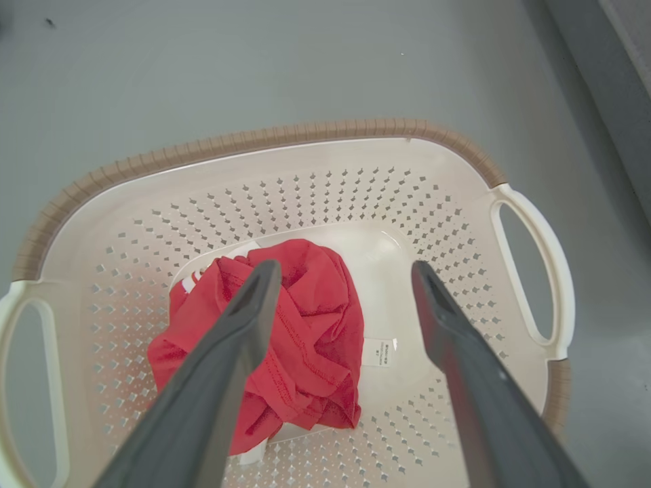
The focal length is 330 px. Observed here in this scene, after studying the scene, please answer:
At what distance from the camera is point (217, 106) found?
15.02 inches

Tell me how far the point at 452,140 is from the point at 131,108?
34.0cm

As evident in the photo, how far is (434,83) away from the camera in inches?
16.36

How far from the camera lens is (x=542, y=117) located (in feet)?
1.38

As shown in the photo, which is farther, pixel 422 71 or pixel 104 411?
pixel 422 71

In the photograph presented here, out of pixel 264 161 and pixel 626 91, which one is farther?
pixel 626 91

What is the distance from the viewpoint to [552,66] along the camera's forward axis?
1.435 ft

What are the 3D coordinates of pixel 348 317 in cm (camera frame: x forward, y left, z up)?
(26.3, -1.9, -5.9)

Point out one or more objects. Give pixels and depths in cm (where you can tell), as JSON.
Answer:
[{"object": "basket", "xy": [260, 139], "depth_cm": 23.1}, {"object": "soft red garment", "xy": [308, 318]}]

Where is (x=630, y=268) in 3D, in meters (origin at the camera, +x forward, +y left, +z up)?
(0.388, -0.387, -0.031)

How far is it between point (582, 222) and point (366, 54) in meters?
0.34

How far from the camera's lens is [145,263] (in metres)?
0.28

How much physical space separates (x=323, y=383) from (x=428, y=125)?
0.665 feet

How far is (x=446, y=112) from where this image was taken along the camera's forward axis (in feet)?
1.34

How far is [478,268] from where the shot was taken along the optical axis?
25.7 cm

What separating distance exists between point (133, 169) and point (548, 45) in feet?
1.77

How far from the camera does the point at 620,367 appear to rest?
14.31 inches

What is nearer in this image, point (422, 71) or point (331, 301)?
point (331, 301)
